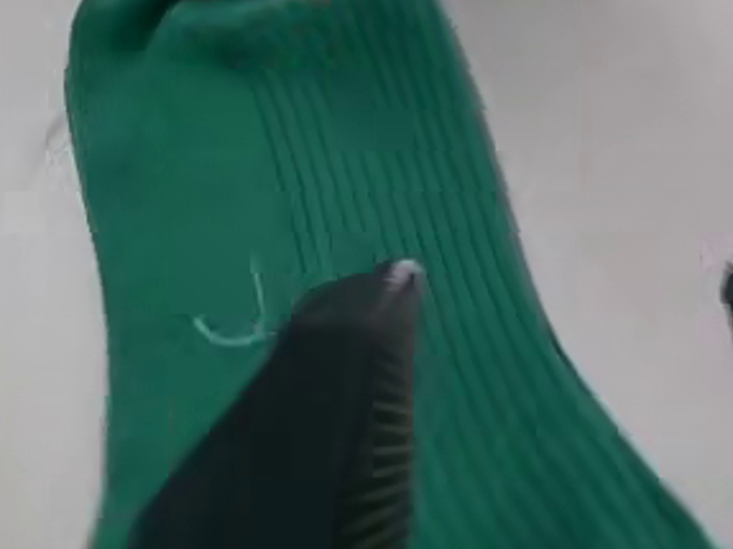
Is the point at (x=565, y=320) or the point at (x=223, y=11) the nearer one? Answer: The point at (x=565, y=320)
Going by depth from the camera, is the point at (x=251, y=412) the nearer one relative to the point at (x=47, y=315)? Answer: Yes
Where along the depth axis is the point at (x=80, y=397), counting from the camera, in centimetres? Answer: Approximately 18.7 centimeters
